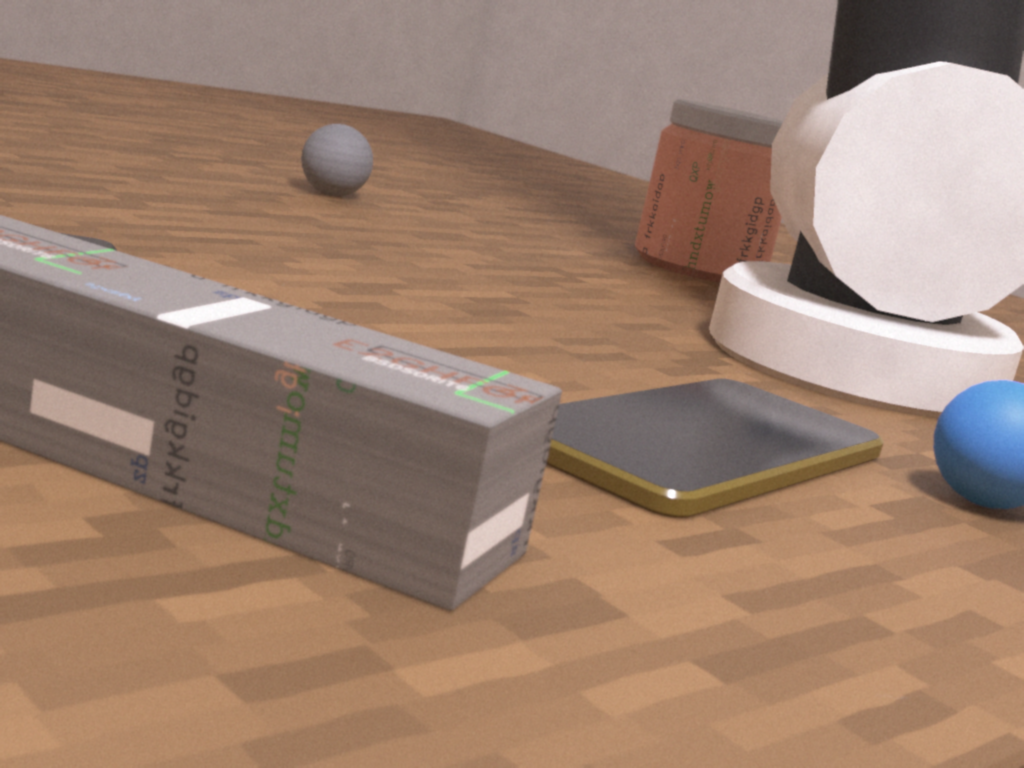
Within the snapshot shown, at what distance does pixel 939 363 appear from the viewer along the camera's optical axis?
0.557m

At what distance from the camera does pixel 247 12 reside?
11.654 feet

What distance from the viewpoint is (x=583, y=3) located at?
4.001 metres

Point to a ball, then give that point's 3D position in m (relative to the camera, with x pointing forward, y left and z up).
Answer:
(337,160), at (0.783, 0.102, 0.130)

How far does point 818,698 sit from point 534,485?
81 millimetres

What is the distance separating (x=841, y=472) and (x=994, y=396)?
0.056 meters

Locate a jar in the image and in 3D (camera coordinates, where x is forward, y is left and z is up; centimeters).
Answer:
[710, 192], at (77.5, -11.5, 11.1)

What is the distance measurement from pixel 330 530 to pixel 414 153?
0.844 meters

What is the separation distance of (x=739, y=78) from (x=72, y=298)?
11.643 feet

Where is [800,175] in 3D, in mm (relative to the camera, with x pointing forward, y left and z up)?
(582, -125, 90)

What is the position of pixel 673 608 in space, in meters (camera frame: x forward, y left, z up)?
(0.319, -0.038, -0.053)

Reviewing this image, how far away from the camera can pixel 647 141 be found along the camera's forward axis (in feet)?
12.780

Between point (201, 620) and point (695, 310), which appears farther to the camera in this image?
point (695, 310)

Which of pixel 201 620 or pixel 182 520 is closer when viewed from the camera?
pixel 201 620

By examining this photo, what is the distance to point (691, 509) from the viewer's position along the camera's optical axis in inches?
14.96

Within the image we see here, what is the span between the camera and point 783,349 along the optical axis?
0.573 m

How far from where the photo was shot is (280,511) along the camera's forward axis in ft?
0.995

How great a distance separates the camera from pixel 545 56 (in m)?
4.105

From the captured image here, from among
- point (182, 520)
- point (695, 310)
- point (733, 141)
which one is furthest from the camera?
point (733, 141)
